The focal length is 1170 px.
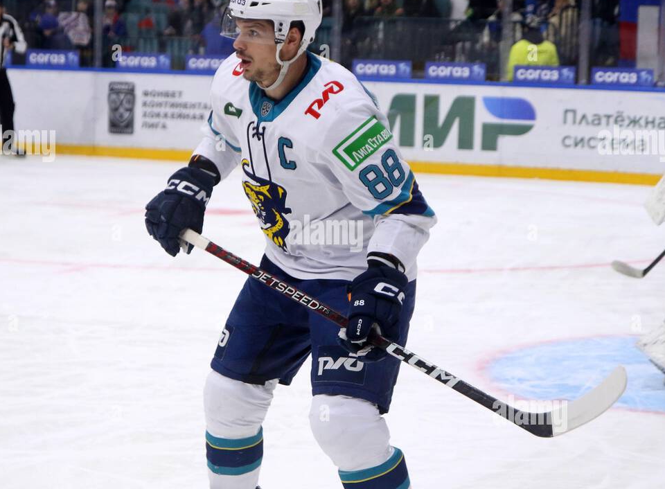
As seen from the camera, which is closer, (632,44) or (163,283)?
(163,283)

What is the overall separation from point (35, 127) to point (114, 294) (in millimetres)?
6416

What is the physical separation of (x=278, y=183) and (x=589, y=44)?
7.78 m

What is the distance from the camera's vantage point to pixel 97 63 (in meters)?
11.1

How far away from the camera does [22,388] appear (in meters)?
3.79

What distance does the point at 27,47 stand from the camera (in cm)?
1125

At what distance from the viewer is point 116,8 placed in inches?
435

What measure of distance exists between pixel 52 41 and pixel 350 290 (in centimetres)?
950

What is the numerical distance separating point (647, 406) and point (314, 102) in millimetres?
1937

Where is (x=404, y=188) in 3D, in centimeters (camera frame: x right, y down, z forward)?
(14, -11, 235)

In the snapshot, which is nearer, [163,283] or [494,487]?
[494,487]

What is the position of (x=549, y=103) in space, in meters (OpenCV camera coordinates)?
(1.81, -1.18, 9.82)

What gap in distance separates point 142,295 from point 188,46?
19.7 ft

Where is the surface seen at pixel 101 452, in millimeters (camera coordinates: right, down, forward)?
(-634, 571, 3203)

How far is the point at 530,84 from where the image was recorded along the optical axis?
32.3ft

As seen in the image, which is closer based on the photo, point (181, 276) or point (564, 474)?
point (564, 474)

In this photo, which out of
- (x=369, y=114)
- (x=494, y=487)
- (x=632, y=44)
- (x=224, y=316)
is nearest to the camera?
(x=369, y=114)

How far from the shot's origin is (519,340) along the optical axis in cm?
462

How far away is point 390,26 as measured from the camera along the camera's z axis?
10.3 metres

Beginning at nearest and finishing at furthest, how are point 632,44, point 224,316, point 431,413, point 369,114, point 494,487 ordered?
point 369,114
point 494,487
point 431,413
point 224,316
point 632,44

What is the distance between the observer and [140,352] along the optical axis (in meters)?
4.29

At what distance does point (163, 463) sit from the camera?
314 cm

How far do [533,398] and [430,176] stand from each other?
638 cm
